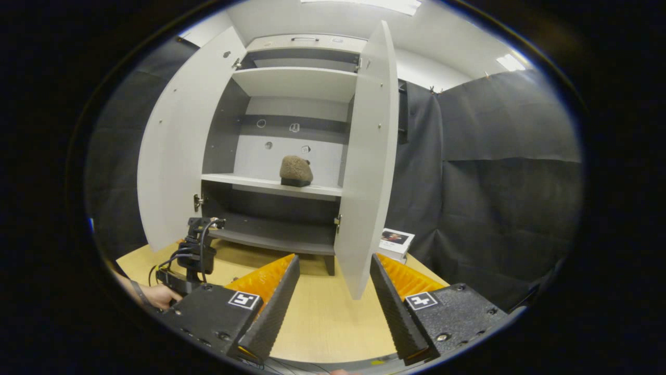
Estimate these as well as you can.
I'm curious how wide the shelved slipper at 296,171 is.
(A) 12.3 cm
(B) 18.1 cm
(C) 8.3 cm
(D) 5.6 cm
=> (C)
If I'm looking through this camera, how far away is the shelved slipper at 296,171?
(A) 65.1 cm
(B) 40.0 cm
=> (B)
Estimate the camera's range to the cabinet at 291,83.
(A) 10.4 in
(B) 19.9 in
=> (B)
